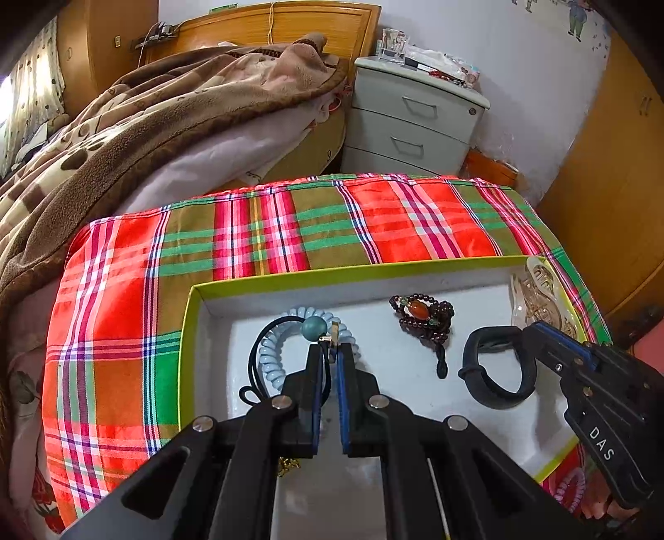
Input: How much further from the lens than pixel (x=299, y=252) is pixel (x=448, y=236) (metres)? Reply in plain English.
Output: Pixel (x=448, y=236) sits 0.028 meters further back.
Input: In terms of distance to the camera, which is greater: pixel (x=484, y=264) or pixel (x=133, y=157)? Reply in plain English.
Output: Probably pixel (x=133, y=157).
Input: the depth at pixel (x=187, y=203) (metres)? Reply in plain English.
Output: Depth: 0.192 meters.
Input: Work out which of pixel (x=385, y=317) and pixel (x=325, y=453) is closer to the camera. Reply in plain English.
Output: Pretty sure it's pixel (x=325, y=453).
